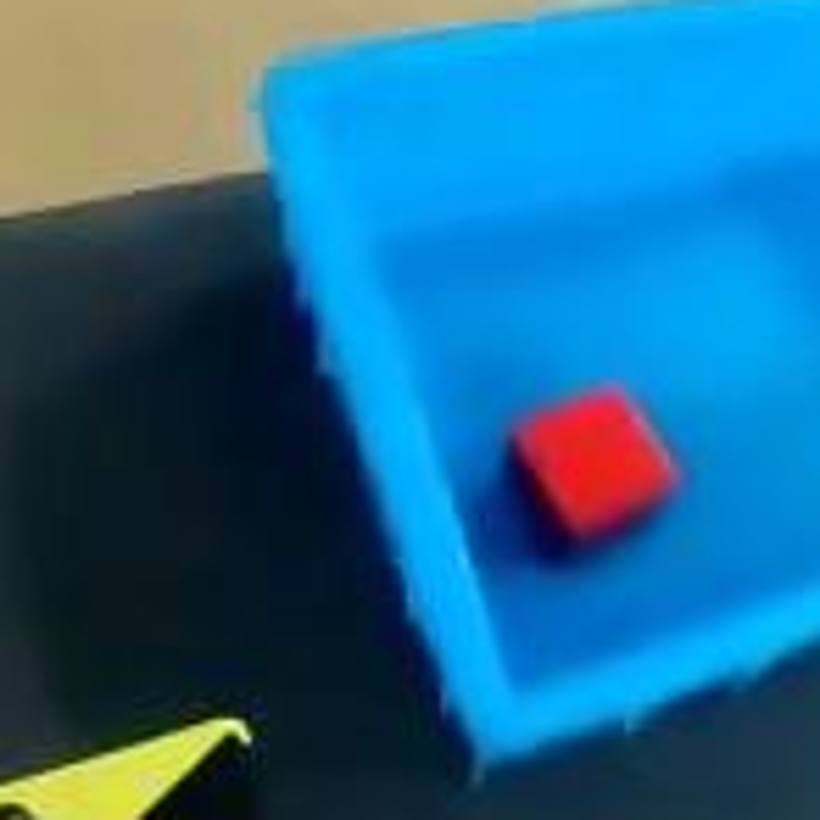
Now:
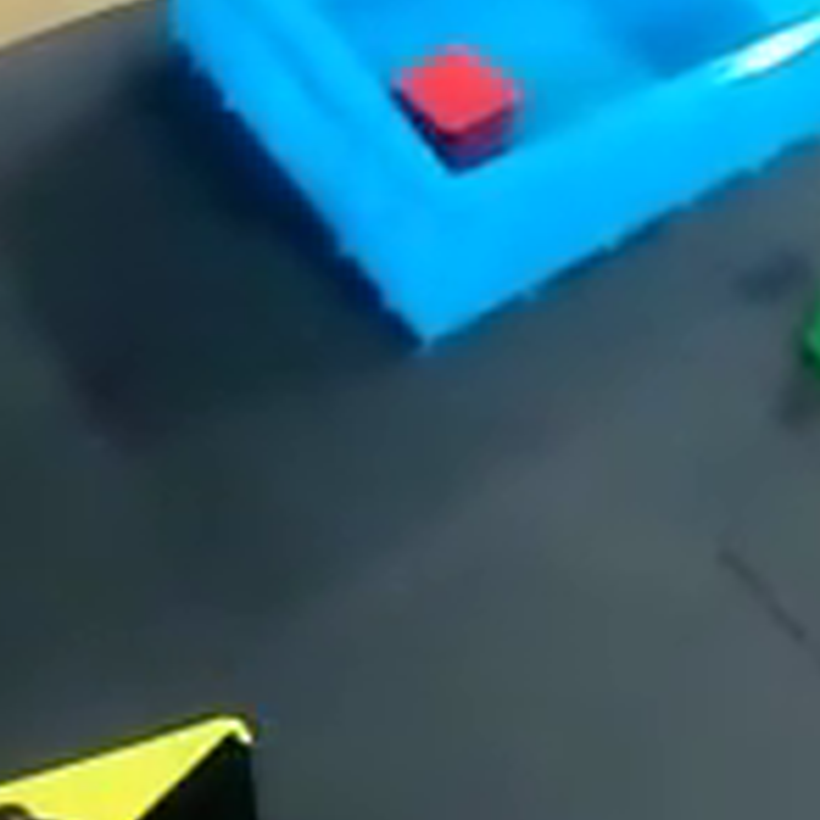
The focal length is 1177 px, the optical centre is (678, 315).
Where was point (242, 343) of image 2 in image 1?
[269, 705]
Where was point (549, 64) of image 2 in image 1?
[731, 412]
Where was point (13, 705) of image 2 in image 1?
out of view
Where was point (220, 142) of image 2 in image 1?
[310, 414]
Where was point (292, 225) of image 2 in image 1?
[367, 558]
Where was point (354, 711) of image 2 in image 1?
out of view
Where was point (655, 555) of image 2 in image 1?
out of view
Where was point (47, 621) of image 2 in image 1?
out of view
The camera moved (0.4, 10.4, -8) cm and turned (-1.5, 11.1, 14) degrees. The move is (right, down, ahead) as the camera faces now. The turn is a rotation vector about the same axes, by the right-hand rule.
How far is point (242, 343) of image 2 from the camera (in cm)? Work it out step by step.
In image 1: (269, 705)
Lens distortion: too large to triangulate
Estimated depth ≈ 31.6 cm
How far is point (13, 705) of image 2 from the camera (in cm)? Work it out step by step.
In image 1: out of view, so can't triangulate
Estimated depth ≈ 23.7 cm
